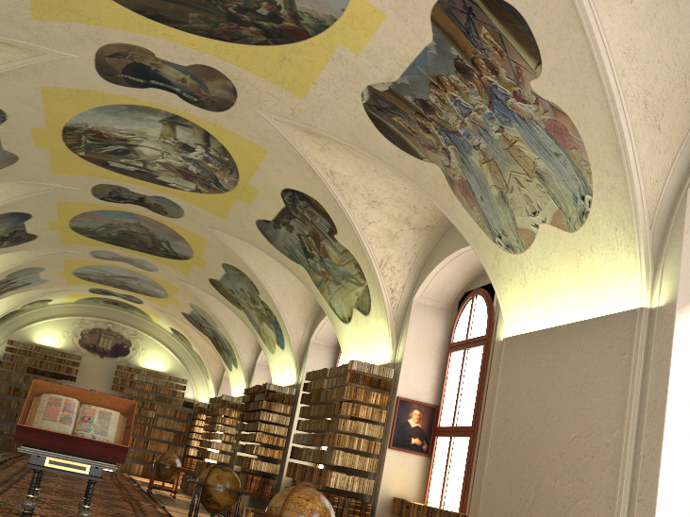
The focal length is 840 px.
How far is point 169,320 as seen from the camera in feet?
123

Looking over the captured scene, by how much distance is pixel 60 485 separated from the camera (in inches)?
828

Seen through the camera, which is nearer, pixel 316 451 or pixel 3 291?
pixel 316 451

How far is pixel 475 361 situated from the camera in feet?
50.0

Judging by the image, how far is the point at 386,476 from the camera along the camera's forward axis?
15702mm

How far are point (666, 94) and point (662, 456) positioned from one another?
369 cm

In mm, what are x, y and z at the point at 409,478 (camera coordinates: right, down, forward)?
(1212, 4175, 15836)

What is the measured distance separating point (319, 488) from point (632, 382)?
41.0 feet

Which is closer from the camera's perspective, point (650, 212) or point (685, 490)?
point (685, 490)

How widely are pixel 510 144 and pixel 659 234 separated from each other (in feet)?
7.34

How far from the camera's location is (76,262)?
29967 millimetres

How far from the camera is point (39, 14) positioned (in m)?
12.2

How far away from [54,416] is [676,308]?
22.4 ft

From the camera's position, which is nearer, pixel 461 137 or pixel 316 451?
pixel 461 137

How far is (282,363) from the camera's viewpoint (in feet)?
83.4

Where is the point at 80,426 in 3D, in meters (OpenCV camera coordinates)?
(-2.98, 1.90, 9.25)

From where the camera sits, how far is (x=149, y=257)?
90.2 feet

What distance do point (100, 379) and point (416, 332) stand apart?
86.3 feet

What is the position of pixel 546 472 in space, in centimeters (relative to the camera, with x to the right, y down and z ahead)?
(244, 259, 1020)

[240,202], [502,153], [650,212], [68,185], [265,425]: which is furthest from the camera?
[265,425]

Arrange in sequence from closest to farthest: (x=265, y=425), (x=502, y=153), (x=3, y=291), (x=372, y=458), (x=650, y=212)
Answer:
(x=650, y=212), (x=502, y=153), (x=372, y=458), (x=265, y=425), (x=3, y=291)

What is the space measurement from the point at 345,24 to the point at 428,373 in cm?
772

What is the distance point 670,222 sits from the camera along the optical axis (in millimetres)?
9332
